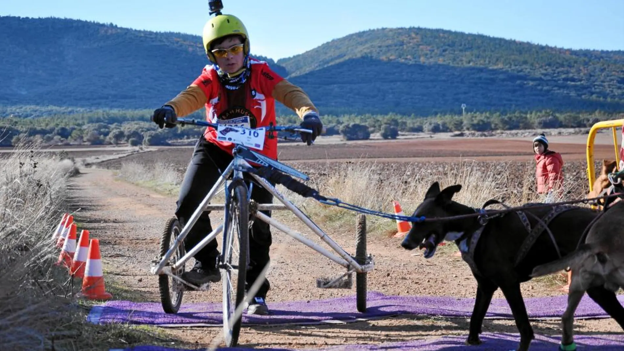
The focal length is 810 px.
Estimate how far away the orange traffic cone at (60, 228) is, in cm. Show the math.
Opposite edges: (67, 212), (53, 240)
Actual size ≈ 38.5 cm
Apparent size = sqrt((67 - 53)^2 + (240 - 212)^2) = 31 px
Distance = focal length * actual size / apparent size = 810 * 38.5 / 31 = 1006.0 cm
